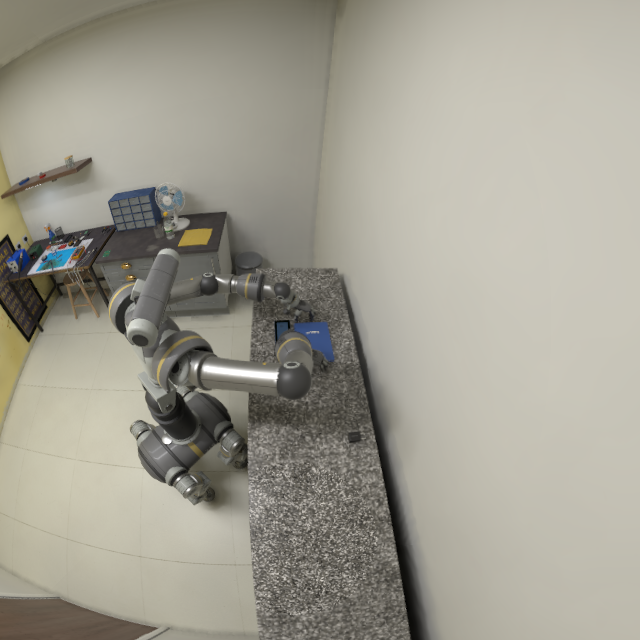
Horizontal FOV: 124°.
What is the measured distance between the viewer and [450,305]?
634 millimetres

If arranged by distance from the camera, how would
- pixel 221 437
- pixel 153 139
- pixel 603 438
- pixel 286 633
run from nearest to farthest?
pixel 603 438
pixel 286 633
pixel 221 437
pixel 153 139

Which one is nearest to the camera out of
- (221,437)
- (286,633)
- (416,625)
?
(286,633)

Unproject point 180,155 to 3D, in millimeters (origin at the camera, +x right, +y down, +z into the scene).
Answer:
(-1081, -1275, 1860)

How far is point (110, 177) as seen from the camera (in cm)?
181.7

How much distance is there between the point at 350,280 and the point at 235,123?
4.888 ft

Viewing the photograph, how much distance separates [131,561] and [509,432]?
6.784 ft

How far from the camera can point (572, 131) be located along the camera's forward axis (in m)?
0.241

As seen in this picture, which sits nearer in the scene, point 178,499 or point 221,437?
point 221,437

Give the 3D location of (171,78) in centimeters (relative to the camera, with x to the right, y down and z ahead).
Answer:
(-104.6, -170.2, 139.2)

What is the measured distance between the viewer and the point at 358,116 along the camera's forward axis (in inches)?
44.61

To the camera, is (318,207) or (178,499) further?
(318,207)

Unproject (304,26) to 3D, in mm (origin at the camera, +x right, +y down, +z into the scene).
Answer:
(-105, -1981, 1281)

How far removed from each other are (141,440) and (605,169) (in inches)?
69.67

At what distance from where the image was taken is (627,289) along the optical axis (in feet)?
0.698

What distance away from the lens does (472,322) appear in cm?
55.4

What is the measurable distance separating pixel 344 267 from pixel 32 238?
10.465 feet

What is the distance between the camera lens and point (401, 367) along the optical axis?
3.026 feet

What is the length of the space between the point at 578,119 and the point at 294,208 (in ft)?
7.710

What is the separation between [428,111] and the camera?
0.597 m

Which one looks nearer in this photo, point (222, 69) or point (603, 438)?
point (603, 438)

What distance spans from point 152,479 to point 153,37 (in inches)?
118.15

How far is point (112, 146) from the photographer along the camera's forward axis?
163.4 cm
